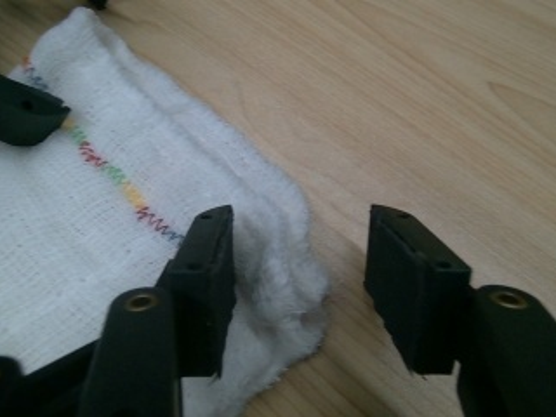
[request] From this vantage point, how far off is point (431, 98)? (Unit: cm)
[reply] 13.8
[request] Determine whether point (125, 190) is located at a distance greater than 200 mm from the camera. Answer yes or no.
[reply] No.
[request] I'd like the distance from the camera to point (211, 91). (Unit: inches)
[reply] 5.6
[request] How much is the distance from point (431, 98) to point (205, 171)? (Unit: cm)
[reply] 8.6
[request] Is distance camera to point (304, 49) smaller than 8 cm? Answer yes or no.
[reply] No.
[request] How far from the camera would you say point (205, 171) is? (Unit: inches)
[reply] 4.6
